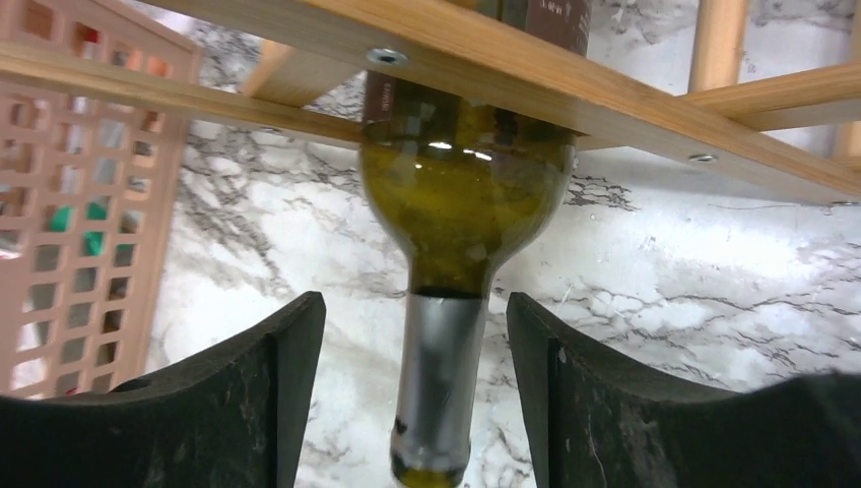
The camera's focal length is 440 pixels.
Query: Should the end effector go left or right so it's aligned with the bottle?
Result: right
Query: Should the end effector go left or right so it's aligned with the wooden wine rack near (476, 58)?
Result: right
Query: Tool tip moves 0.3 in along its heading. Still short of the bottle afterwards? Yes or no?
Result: yes
